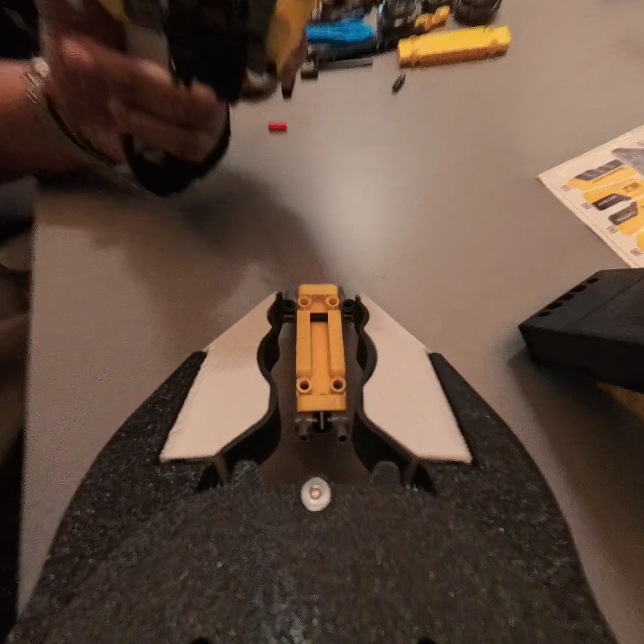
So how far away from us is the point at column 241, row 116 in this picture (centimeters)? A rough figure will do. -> I'd estimate 24cm.
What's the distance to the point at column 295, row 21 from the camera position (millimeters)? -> The depth is 92mm.
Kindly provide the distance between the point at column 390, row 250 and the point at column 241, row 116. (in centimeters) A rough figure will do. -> About 19cm.
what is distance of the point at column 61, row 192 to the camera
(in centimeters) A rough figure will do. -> Somewhere near 23cm.
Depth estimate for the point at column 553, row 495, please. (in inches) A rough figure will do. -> The point at column 553, row 495 sits about 5in away.
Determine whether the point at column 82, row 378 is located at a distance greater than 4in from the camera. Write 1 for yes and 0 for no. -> 1
